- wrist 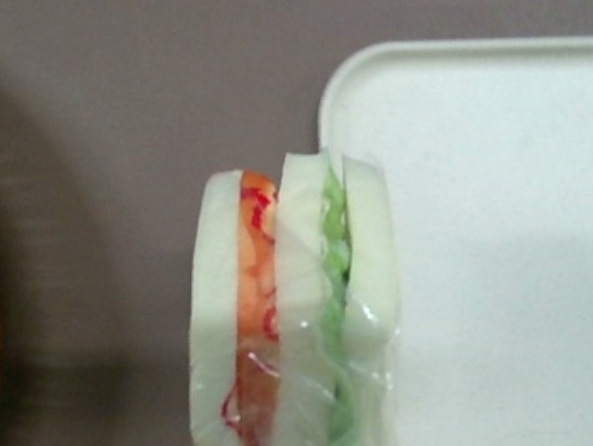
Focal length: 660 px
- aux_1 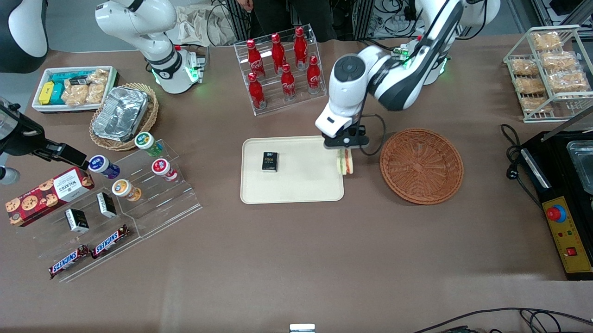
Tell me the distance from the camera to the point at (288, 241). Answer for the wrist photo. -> About 5.4 inches from the camera.
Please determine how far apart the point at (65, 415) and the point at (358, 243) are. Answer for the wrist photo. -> That's roughly 9.7 inches.
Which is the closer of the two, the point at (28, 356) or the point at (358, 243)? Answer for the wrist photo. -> Pretty sure it's the point at (358, 243).
